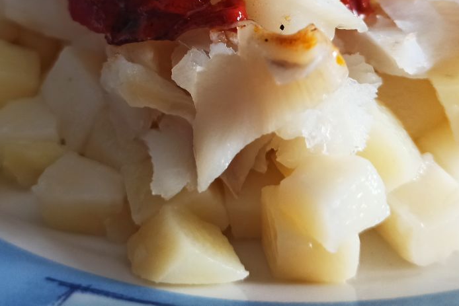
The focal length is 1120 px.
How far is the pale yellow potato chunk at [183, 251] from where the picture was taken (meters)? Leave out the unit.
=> 0.210
